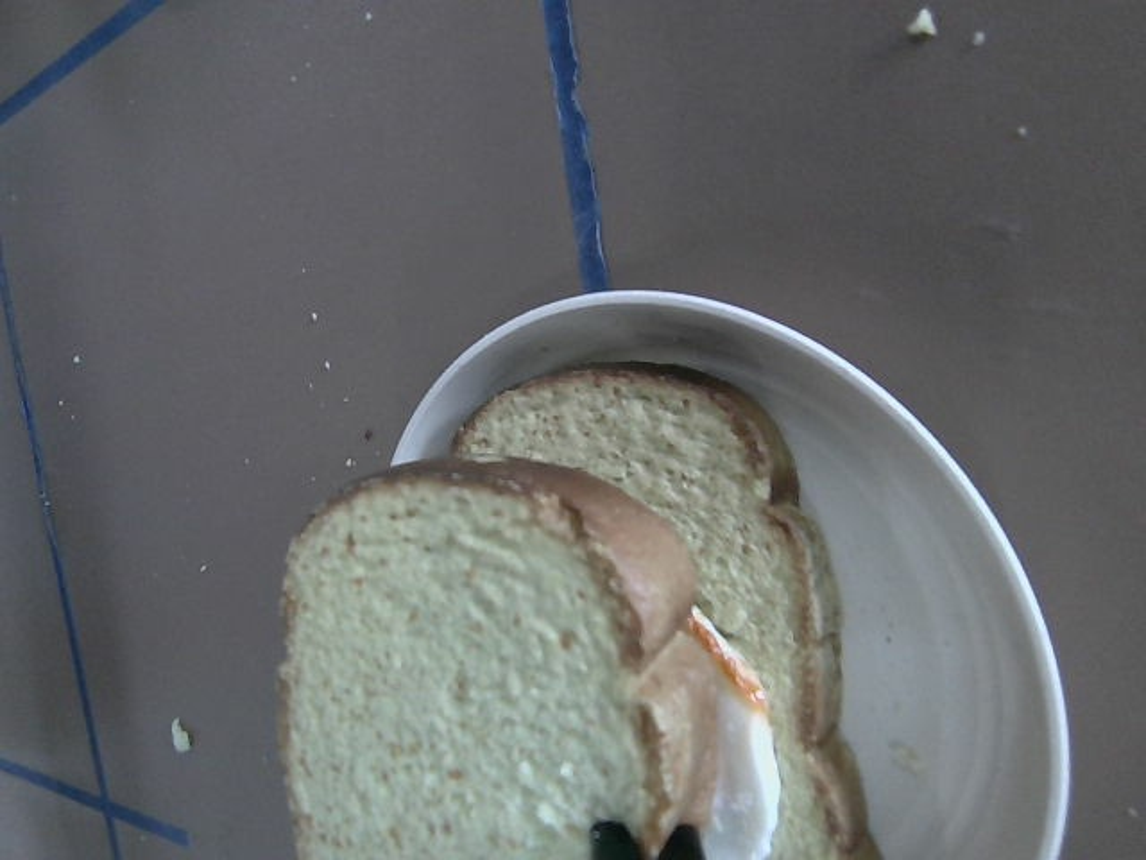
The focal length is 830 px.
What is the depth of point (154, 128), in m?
0.364
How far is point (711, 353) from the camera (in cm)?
22.7
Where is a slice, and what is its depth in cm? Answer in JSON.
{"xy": [498, 685], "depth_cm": 13.7}
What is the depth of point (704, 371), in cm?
21.1
